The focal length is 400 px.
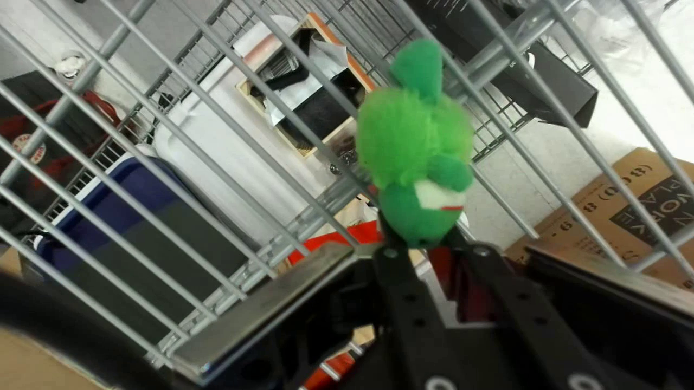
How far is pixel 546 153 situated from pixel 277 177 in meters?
0.62

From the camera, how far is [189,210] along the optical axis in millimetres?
607

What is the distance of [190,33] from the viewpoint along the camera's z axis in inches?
33.80

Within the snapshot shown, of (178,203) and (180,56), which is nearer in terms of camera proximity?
(178,203)

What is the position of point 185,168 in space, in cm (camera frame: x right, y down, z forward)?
(-24.7, -4.2, 60.6)

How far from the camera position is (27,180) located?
33.81 inches

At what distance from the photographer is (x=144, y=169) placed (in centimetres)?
60.4

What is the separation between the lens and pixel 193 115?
0.58 metres

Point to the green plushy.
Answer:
[415,136]

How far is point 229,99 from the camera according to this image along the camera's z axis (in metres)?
0.58

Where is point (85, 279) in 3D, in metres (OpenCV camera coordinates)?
(-0.413, 0.131, 0.627)

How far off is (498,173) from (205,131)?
63.4cm

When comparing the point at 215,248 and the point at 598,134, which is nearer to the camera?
the point at 215,248

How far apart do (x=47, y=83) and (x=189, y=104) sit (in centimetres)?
50.1

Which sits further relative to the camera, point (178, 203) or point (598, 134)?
point (598, 134)

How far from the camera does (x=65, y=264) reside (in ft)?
2.14

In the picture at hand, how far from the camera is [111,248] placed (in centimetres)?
61.9
